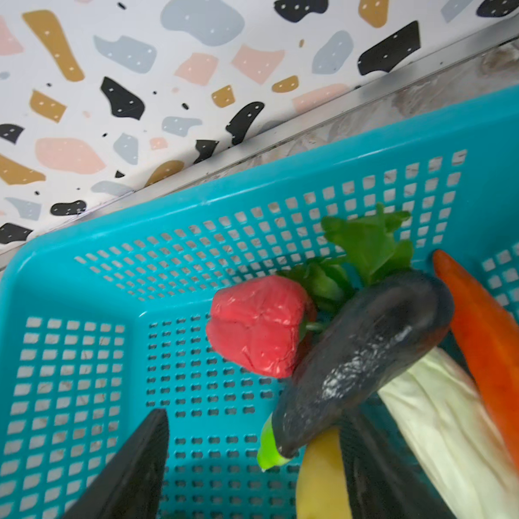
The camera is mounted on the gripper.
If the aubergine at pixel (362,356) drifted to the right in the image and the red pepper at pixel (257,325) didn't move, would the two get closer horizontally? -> no
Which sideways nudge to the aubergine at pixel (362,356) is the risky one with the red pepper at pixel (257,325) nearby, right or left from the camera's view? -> left
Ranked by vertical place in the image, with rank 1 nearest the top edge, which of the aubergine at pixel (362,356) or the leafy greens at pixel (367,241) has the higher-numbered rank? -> the aubergine
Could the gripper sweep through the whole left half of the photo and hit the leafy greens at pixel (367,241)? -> no
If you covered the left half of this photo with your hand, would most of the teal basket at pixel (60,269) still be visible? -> no
